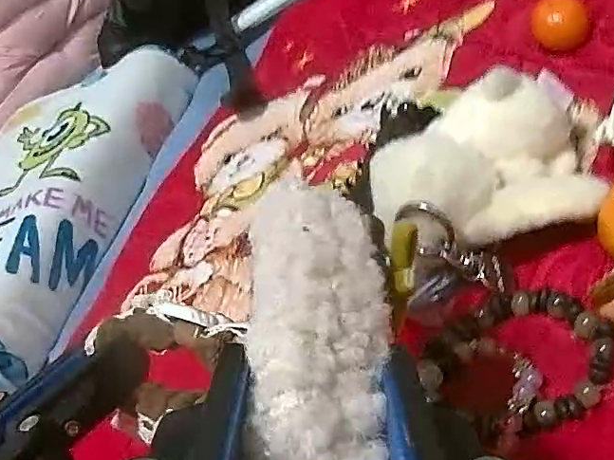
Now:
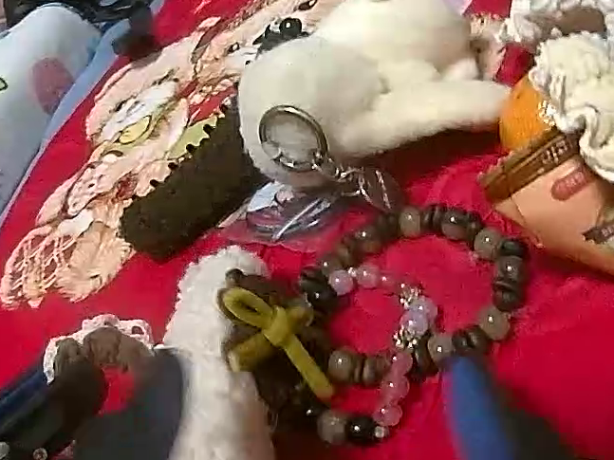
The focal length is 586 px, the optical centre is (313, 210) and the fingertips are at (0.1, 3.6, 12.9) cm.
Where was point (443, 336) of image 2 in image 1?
[547, 402]
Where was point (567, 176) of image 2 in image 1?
out of view
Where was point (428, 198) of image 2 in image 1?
[534, 281]
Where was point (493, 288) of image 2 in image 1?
[588, 365]
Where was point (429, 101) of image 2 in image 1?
[538, 197]
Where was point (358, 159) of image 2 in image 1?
[478, 247]
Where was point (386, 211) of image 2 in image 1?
[500, 292]
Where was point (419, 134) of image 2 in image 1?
[531, 226]
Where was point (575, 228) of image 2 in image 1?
out of view
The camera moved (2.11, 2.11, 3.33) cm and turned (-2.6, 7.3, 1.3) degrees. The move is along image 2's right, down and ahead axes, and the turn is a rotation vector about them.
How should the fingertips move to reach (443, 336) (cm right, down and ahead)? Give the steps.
Match in image 1: (547, 402)
Lens distortion: too large to triangulate
Depth ≈ 16.0 cm
Right of the camera ≈ 3.7 cm
Down from the camera ≈ 3.5 cm
From the fingertips = (right, down, depth) - fingertips = (3.7, 3.5, 16.0) - (0.1, 3.6, 12.9) = (3.6, -0.1, 3.1) cm
Would closing now pinch that exact spot? no
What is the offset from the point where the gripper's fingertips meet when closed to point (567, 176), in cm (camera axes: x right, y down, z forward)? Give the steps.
Match in image 1: out of view, so can't triangulate
Depth ≈ 12.7 cm
Right of the camera ≈ 5.9 cm
Down from the camera ≈ -0.8 cm
From the fingertips = (right, down, depth) - fingertips = (5.9, -0.8, 12.7) - (0.1, 3.6, 12.9) = (5.8, -4.4, -0.2) cm
Would closing now pinch that exact spot? no
